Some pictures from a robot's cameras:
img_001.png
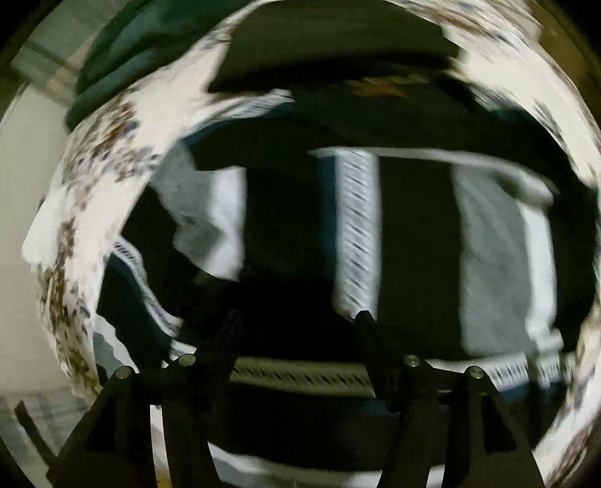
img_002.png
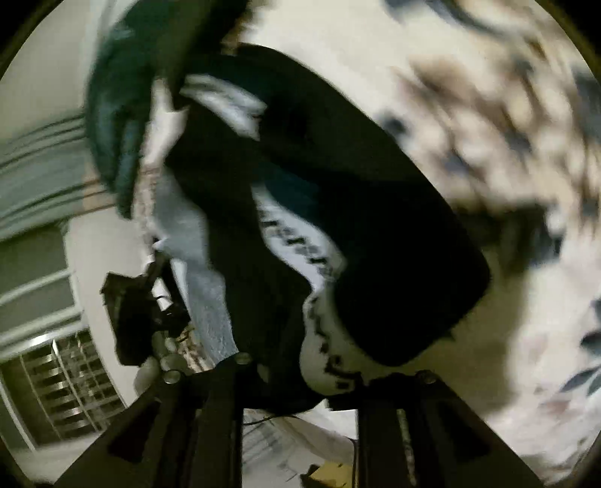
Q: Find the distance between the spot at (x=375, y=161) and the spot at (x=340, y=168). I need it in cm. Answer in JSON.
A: {"value_cm": 2}
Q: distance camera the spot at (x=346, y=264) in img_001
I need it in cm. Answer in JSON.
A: {"value_cm": 13}
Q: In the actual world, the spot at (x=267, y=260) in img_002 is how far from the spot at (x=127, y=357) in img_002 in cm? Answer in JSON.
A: {"value_cm": 23}
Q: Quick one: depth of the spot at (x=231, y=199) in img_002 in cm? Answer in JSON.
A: {"value_cm": 17}
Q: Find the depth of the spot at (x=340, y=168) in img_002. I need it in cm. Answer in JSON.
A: {"value_cm": 12}
